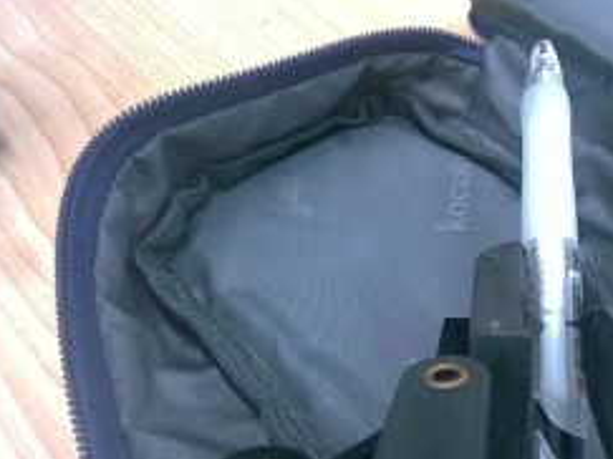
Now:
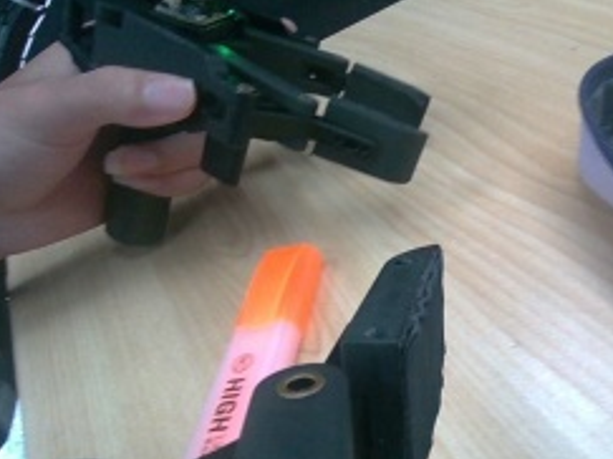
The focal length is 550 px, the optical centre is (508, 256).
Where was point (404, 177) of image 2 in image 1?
out of view
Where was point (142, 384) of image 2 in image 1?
out of view
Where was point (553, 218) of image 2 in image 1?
hidden
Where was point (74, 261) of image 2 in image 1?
out of view
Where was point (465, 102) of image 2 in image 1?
[87, 90]
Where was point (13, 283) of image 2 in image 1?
out of view
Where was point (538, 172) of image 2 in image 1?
hidden
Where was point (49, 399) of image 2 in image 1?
out of view
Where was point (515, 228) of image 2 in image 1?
[50, 333]
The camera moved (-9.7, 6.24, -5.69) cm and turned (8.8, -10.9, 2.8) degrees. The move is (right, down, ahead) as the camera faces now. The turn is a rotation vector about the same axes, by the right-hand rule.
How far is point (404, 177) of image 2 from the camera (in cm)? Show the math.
In image 1: out of view, so can't triangulate
Estimated depth ≈ 22.0 cm
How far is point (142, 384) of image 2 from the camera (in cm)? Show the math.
In image 1: out of view, so can't triangulate
Estimated depth ≈ 20.4 cm
